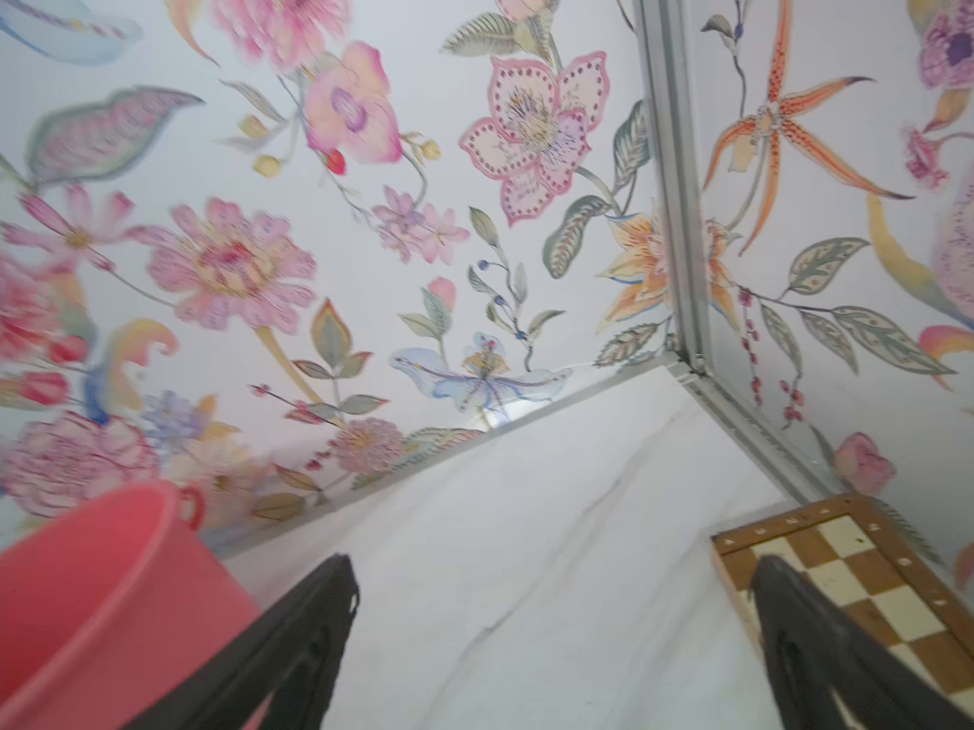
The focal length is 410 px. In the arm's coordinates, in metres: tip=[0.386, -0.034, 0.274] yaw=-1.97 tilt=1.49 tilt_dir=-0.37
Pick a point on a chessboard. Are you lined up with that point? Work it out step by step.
Chessboard: pixel (864, 588)
Going straight down, the gripper lands: below the picture
Error right in the picture ≈ 0.146 m
Error up in the picture ≈ 0.099 m
Picture right, in the arm's axes = (cos(yaw), sin(yaw)) = (cos(-1.97), sin(-1.97)) = (-0.389, -0.921)
Picture up, in the arm's axes = (-sin(yaw), cos(yaw)) = (0.921, -0.389)
Move = error right · picture right + error up · picture up = 0.146 · (-0.389, -0.921) + 0.099 · (0.921, -0.389) = (0.034, -0.173) m
New position = tip + move = (0.386, -0.034) + (0.034, -0.173) = (0.420, -0.207) m
Distance to move = √(0.034² + (-0.173)²) = 0.176 m
Lined up (within 0.02 m)? 0.176 ≥ 0.02, so no
